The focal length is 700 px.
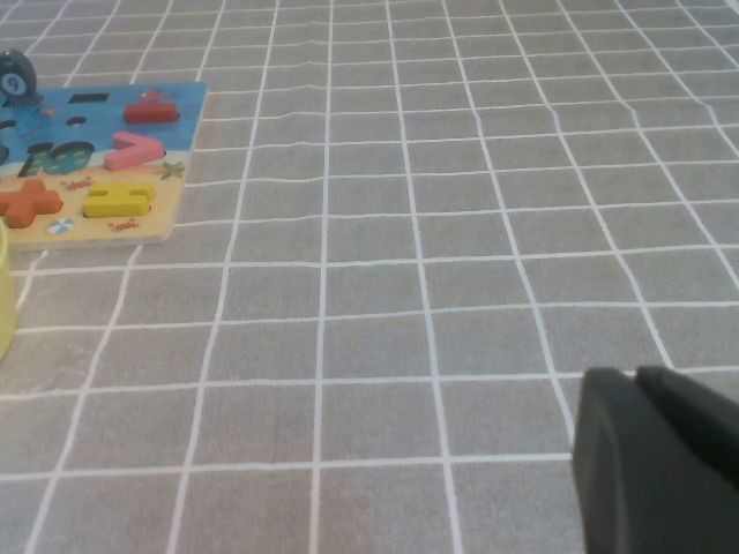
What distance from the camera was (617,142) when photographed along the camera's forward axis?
0.41 meters

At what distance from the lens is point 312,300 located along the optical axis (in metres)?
0.33

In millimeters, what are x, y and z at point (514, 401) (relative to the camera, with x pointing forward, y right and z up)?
(274, 60, -46)

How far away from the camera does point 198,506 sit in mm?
249

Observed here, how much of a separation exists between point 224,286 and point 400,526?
153mm

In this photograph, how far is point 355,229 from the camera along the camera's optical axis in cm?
36.9

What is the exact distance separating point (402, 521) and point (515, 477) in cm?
4.3

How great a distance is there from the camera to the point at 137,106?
463mm

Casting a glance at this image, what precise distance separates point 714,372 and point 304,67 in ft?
1.20

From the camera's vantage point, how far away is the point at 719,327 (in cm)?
29.6

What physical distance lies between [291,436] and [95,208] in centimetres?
19.1

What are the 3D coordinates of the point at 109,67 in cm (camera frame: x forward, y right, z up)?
(53.8, -19.2, 16.7)

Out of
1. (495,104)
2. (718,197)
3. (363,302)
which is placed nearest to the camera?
(363,302)

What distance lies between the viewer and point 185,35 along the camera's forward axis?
22.78 inches

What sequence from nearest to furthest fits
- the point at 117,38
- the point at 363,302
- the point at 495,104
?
1. the point at 363,302
2. the point at 495,104
3. the point at 117,38

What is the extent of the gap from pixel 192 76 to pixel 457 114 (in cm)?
20.4

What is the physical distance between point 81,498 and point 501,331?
179mm

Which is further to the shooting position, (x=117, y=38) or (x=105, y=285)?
(x=117, y=38)

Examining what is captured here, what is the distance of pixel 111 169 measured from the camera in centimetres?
41.7

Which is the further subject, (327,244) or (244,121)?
(244,121)

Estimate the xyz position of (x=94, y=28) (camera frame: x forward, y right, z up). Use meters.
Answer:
(0.600, -0.227, 0.219)

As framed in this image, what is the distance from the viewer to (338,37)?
561 millimetres

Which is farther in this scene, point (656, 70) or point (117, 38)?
point (117, 38)
